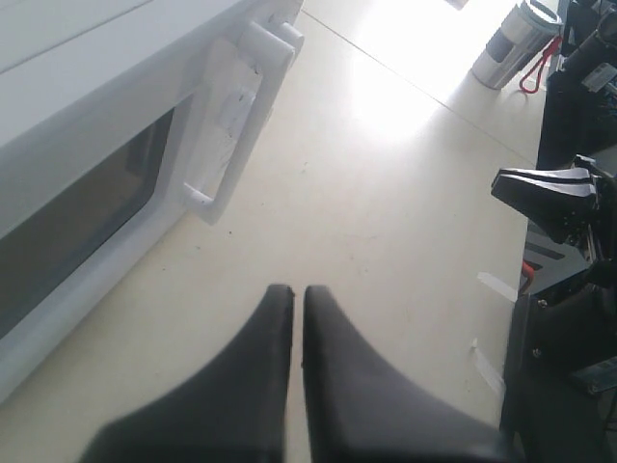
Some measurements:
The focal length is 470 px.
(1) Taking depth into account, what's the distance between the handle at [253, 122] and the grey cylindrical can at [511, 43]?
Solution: 647 mm
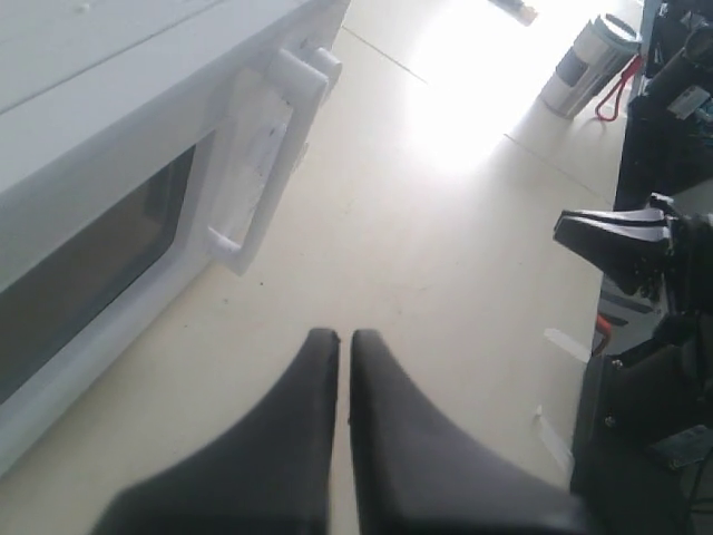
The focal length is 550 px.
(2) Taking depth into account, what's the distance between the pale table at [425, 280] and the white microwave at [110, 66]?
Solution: 396 mm
